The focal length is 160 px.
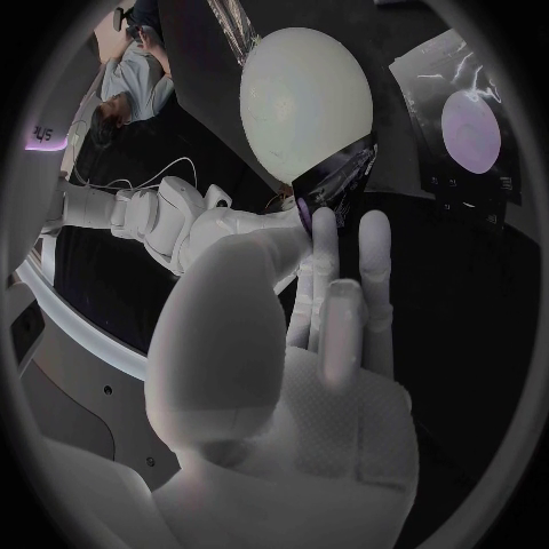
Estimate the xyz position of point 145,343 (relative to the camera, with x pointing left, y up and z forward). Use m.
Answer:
(1.265, -0.537, 1.124)

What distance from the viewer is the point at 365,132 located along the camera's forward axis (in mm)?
112

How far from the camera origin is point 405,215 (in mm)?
228

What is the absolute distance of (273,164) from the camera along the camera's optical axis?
0.512 feet

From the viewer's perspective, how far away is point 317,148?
121 millimetres

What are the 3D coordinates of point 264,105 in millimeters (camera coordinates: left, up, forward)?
(10, 122, 107)

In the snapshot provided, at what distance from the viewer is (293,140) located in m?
0.121

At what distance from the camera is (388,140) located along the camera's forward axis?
174mm

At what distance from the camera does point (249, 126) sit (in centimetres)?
13.6

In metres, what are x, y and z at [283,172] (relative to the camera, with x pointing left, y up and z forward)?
(-0.008, 0.093, 0.160)

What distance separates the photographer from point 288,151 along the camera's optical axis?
0.132m

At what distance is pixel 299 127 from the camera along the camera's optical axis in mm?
111
